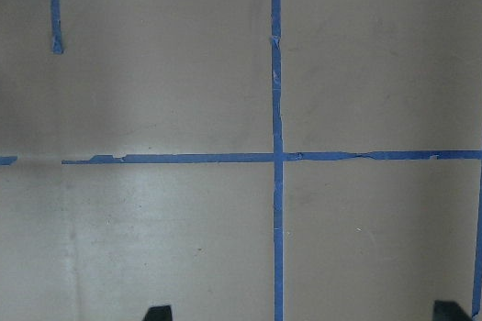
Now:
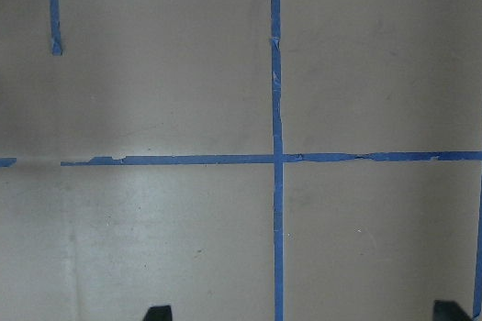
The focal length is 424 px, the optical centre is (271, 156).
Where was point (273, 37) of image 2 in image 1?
[273, 36]
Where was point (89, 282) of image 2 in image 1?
[89, 281]
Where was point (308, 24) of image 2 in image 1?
[308, 23]
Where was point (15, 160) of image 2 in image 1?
[15, 159]
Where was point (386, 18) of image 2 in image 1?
[385, 17]
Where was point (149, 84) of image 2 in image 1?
[149, 83]
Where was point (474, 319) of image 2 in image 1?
[473, 317]
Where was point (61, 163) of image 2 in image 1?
[62, 162]
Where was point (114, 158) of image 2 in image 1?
[114, 156]
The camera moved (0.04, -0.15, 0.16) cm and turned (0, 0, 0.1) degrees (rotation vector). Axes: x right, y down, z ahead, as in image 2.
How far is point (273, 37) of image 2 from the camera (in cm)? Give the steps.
In image 1: (273, 36)
Lens distortion: small
Without the rotation = (273, 36) rotated by (0, 0, -0.1) degrees = (273, 36)
Shift in y = 36 - 37 = -1 px, too small to triangulate
Estimated depth ≈ 46.7 cm
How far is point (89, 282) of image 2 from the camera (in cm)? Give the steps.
In image 1: (89, 281)
Lens distortion: small
Without the rotation = (89, 281) rotated by (0, 0, -0.1) degrees = (89, 281)
Shift in y = 281 - 282 = -1 px, too small to triangulate
Estimated depth ≈ 50.8 cm
